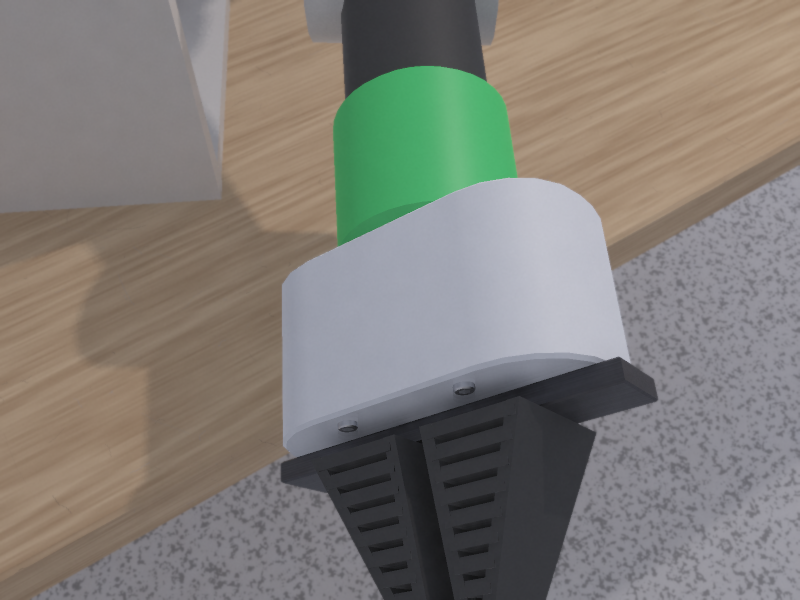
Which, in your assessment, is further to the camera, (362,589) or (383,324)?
(362,589)

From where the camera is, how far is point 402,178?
21.3 centimetres

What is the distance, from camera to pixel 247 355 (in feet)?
1.163

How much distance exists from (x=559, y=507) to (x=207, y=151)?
248mm

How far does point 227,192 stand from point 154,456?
5.39 inches

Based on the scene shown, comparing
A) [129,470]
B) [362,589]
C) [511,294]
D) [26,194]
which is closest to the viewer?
[511,294]

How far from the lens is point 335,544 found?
111.3 centimetres

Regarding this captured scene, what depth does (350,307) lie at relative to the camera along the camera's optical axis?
0.208m

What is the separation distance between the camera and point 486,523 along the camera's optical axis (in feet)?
0.599

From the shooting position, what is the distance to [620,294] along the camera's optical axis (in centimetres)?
133.8

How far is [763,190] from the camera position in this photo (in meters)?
1.461

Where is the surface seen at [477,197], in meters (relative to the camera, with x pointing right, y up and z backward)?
(0.018, 0.024, -0.195)

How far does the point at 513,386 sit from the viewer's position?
0.190 metres

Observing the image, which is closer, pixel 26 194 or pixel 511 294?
pixel 511 294

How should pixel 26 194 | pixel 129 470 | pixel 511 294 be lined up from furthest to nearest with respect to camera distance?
pixel 26 194 > pixel 129 470 > pixel 511 294

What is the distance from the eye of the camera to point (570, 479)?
0.197 meters

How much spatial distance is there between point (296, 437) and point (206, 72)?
0.282 m

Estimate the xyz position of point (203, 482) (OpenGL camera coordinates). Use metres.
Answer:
(-0.078, -0.073, -0.335)

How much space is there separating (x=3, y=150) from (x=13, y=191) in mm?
27

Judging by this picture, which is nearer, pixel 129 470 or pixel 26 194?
pixel 129 470

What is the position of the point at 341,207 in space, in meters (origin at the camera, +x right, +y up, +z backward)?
(-0.016, 0.025, -0.227)

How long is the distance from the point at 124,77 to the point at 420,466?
0.728 feet
